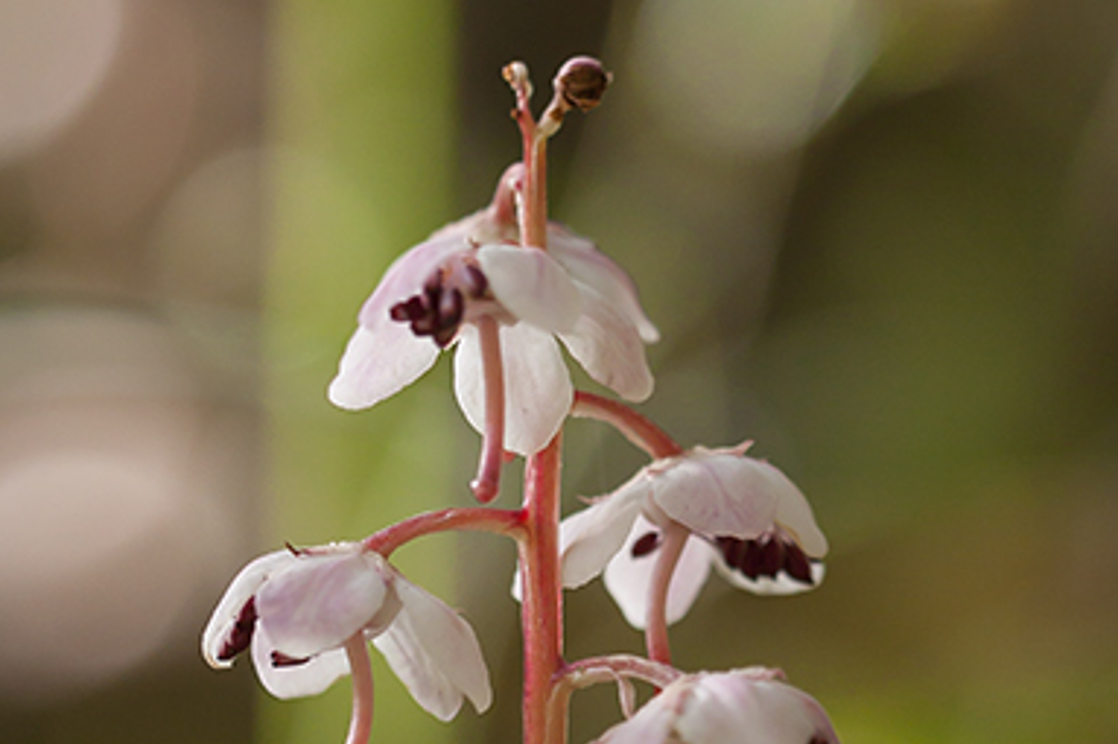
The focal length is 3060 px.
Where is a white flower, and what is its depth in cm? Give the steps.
Position in the image: (518, 313)
Endpoints: (357, 328), (649, 322)
Apparent size = sqrt((649 - 357)**2 + (328 - 322)**2) = 292 px
Real size ~ 1.2 cm
Distance = focal length * real size / apparent size = 3060 * 1.2 / 292 = 12.6 cm
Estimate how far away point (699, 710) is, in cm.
12.1
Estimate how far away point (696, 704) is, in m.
0.121
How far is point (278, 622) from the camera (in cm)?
12.7
